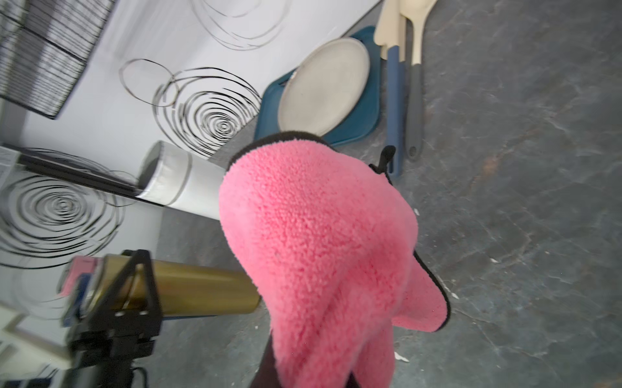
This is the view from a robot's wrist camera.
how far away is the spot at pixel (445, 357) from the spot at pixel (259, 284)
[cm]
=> 23.7
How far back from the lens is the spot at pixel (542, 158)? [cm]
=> 21.1
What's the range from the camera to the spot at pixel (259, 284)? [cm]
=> 7.6
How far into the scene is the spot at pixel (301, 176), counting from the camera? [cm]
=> 7.7
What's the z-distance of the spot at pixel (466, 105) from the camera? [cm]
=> 26.7
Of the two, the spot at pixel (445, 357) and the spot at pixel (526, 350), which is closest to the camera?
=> spot at pixel (526, 350)
